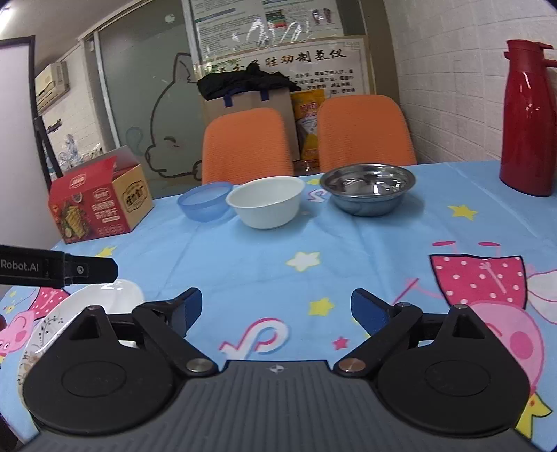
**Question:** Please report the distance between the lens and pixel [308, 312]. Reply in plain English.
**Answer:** Pixel [308, 312] has a depth from the camera of 22 cm.

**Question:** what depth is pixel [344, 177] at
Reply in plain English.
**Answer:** Judging by eye, pixel [344, 177] is 41 cm from the camera.

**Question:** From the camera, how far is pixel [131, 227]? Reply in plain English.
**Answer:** Pixel [131, 227] lies at roughly 46 cm from the camera.

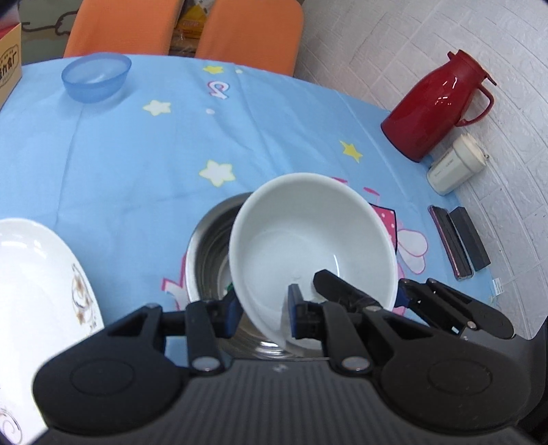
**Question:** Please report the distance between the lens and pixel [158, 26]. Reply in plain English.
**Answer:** Pixel [158, 26] has a depth from the camera of 51 cm.

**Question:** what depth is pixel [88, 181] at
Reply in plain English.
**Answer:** Judging by eye, pixel [88, 181] is 19 cm from the camera.

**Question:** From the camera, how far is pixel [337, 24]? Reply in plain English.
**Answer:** Pixel [337, 24] lies at roughly 77 cm from the camera.

